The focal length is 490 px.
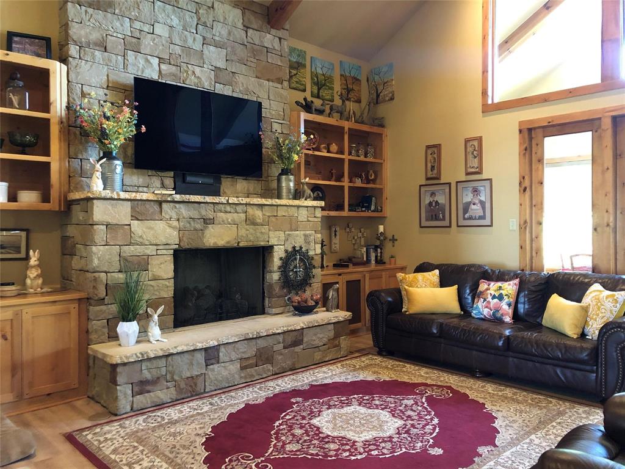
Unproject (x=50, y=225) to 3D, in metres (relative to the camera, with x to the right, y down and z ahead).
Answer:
(-2.15, -0.08, 4.03)

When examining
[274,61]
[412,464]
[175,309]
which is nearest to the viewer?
[412,464]

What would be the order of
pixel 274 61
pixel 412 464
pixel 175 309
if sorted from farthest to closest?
pixel 274 61 → pixel 175 309 → pixel 412 464

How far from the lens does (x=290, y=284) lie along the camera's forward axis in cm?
496

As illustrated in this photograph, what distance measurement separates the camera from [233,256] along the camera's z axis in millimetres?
4758

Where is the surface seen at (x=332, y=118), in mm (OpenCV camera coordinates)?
(248, -1404, 5953)

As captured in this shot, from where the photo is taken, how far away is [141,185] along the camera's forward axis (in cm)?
432

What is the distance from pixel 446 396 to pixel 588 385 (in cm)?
100

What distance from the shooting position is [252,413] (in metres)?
3.35

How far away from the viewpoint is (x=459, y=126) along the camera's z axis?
19.0 feet

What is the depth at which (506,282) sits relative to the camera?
4594 millimetres

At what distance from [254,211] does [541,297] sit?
2731mm

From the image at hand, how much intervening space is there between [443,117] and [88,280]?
172 inches

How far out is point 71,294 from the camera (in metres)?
3.68

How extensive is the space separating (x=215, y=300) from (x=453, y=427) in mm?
2436

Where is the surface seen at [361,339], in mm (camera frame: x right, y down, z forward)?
(573, 1220, 5715)

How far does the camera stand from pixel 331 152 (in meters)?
6.05

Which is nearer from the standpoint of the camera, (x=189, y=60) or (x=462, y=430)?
(x=462, y=430)

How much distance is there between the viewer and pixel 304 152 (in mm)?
5398

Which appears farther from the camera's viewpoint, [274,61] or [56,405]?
[274,61]

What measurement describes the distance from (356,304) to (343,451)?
317 cm

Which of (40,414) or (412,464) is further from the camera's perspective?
(40,414)

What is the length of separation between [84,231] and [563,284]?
13.1 ft
